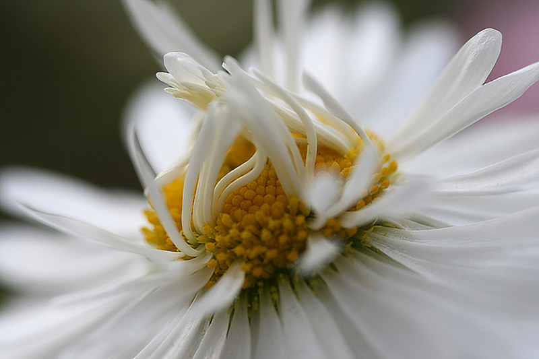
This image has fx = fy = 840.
In this picture, how far from the camera is the narrow white petal at (100, 236)? Reply in plain English.
Looks like 5cm.
